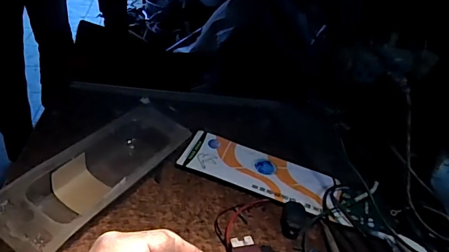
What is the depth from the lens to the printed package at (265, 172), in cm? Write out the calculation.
Edge pixels: (187, 147), (323, 196)
True span across the line of sight ~ 18.9 cm
Span in pixels = sqrt((323 - 187)**2 + (196 - 147)**2) = 145 px
Focal length ~ 410 px
Depth = focal length * true span / span in pixels = 410 * 18.9 / 145 = 53.4 cm
